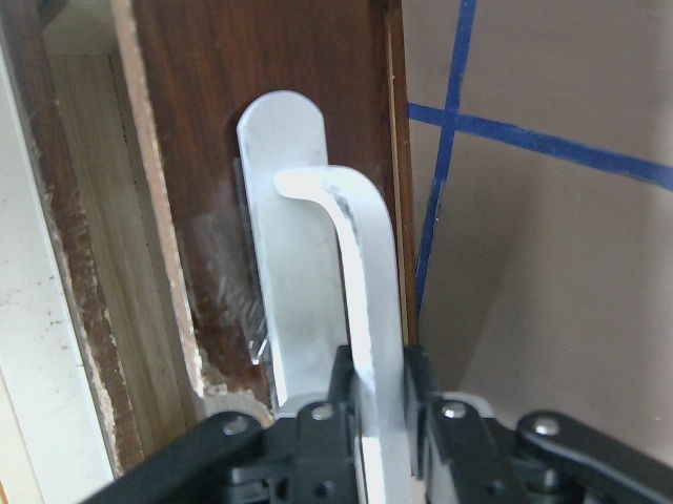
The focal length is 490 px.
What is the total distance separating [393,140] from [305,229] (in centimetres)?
17.9

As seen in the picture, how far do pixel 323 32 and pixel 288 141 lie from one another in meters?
0.036

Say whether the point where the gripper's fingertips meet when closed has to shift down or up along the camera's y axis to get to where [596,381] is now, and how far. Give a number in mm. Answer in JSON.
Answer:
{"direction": "down", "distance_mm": 31}

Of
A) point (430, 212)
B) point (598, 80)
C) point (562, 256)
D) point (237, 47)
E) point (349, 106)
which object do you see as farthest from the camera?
point (430, 212)

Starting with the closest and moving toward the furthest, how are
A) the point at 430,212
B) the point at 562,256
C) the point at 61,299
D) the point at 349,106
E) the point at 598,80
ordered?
the point at 349,106 < the point at 61,299 < the point at 598,80 < the point at 562,256 < the point at 430,212

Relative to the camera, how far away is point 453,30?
267 mm

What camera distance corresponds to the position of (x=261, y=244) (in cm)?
13.2

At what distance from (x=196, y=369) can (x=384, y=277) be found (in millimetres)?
57

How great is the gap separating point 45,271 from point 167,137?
0.112m

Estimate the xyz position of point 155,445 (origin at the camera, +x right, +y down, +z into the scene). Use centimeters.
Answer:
(-8.7, 9.0, 22.6)

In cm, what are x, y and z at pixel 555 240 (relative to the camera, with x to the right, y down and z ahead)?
(11.0, -0.5, 25.7)

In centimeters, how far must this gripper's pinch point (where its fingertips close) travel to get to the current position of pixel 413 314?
18.2

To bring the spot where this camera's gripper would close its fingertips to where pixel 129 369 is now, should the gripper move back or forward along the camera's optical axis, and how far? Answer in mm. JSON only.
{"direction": "forward", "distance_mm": 56}

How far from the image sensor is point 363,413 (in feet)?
0.437

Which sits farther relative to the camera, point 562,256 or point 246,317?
point 562,256

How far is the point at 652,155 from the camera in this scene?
0.213 meters

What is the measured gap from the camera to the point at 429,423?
0.110 meters

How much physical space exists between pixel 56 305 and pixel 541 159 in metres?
0.232

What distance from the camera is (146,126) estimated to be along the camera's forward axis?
0.113m

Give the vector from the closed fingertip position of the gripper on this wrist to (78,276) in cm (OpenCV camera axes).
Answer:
(-11.6, -2.8, 3.4)

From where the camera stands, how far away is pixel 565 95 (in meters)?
0.233

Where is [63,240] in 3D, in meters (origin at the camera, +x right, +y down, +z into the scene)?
(-0.108, -0.004, 0.188)

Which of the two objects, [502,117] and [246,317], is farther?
[502,117]

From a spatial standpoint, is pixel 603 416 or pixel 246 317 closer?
pixel 246 317

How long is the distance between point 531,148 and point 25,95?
22.3 centimetres

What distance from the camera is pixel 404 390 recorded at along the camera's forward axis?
0.140 m

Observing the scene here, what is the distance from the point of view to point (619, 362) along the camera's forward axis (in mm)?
249
